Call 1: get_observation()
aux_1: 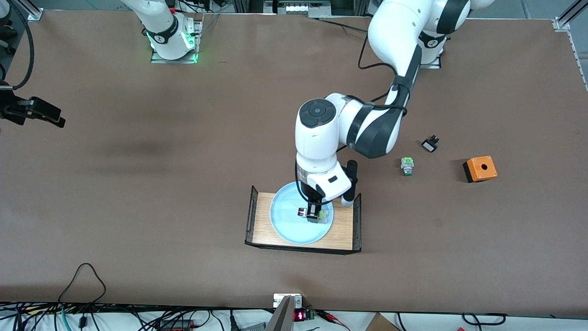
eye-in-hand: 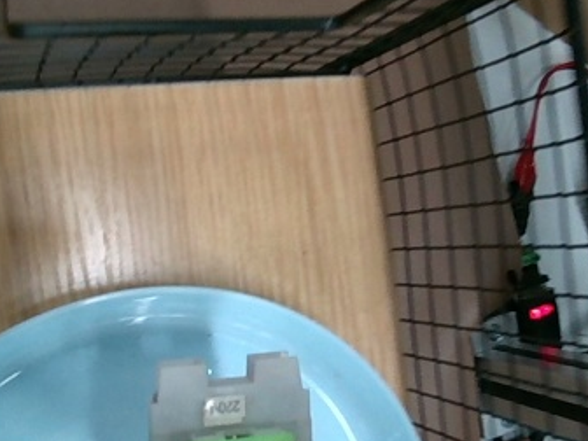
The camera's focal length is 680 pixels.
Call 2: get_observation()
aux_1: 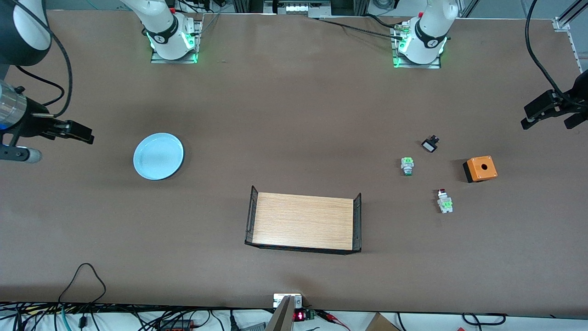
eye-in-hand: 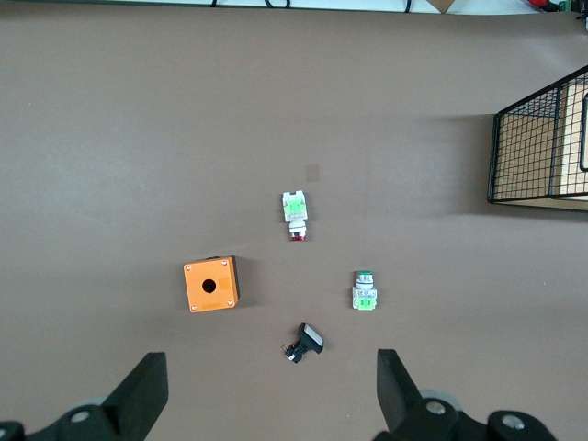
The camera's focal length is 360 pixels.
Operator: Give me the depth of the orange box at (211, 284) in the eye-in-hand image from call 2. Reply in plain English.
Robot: The camera is 56.1 centimeters from the orange box at (211, 284) in the eye-in-hand image from call 2.
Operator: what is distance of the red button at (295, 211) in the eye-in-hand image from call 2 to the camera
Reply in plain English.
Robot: Looks like 59.6 centimeters.
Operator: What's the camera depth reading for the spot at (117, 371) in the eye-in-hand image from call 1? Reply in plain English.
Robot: Somewhere near 20.0 centimeters.
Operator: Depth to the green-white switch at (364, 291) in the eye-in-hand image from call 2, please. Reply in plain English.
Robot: It's 59.4 centimeters away.
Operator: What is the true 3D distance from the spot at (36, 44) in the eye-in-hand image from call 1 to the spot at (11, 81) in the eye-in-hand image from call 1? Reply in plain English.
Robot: The distance is about 2.4 centimeters.
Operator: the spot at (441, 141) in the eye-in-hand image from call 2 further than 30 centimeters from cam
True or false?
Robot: true
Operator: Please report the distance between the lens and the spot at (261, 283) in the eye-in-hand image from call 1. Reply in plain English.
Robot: Approximately 22.7 centimeters.
